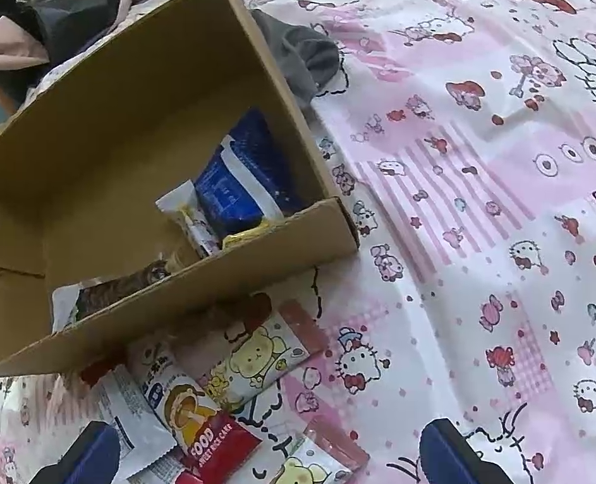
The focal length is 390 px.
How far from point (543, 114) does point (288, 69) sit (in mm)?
201

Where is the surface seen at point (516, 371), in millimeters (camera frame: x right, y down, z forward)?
(113, 60, 168)

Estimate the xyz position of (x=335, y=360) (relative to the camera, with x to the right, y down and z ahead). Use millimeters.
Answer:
(21, 66, 210)

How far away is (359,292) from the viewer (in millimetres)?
228

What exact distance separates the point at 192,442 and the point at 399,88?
0.29 metres

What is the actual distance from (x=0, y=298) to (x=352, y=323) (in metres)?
0.28

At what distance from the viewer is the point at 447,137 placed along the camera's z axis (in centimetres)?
25.0

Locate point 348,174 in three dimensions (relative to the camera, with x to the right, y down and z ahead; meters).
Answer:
(0.035, -0.047, 0.268)

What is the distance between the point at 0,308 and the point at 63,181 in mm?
135

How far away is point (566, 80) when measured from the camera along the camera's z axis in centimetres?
22.9

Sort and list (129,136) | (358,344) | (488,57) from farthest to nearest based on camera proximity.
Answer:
(129,136)
(488,57)
(358,344)

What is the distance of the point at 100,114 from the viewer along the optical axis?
276 mm

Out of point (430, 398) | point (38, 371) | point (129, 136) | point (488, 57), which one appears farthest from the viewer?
point (129, 136)

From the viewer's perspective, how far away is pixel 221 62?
10.96 inches

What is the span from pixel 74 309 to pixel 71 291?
0.03 m

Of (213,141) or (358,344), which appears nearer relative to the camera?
(358,344)

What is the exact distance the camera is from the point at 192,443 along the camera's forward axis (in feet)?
0.64

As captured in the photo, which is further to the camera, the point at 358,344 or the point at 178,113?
the point at 178,113

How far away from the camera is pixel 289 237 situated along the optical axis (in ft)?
0.57

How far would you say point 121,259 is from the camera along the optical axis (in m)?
0.29

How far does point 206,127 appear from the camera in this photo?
301 mm

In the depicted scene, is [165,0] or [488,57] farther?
[165,0]

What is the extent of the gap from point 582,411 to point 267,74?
0.743ft
